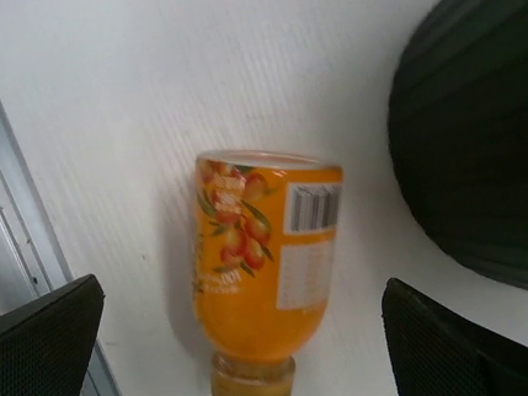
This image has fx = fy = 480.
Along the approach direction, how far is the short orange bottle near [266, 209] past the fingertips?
4 centimetres.
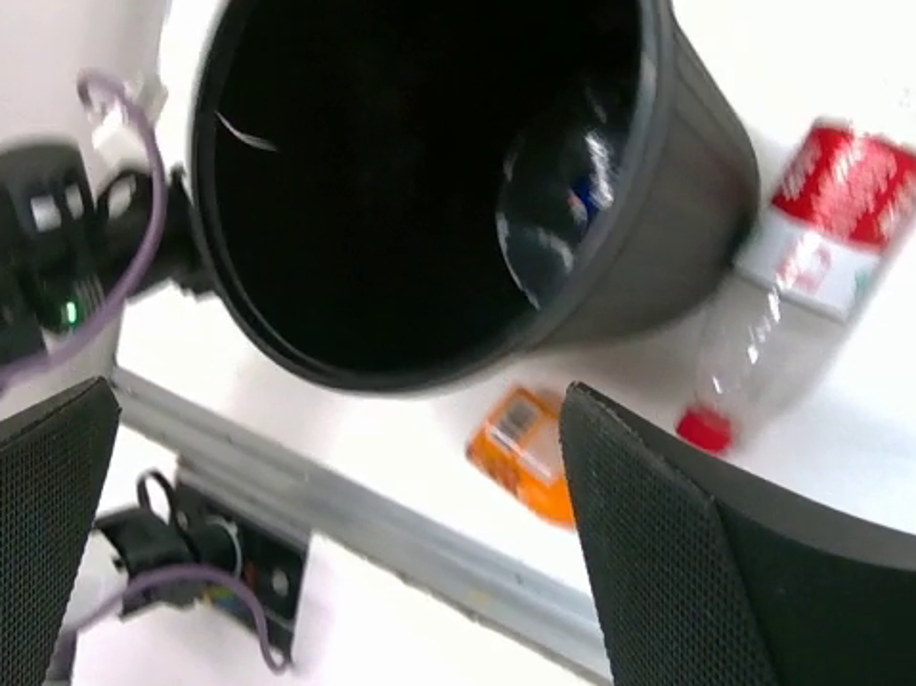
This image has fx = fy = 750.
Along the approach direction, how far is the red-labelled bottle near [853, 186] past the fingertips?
20 centimetres.
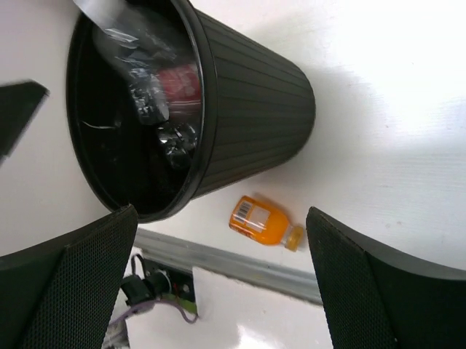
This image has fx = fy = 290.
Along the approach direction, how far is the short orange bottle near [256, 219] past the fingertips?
15 centimetres.
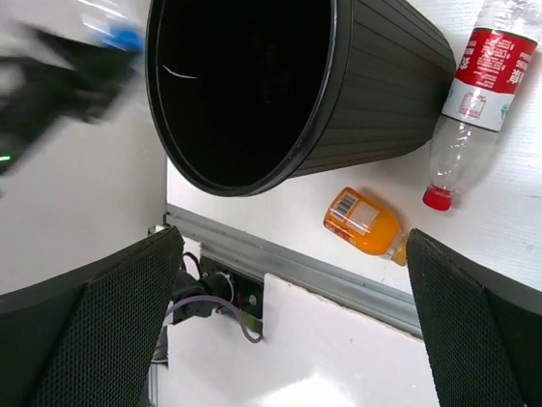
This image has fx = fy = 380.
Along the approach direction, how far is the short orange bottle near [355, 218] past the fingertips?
19 centimetres.
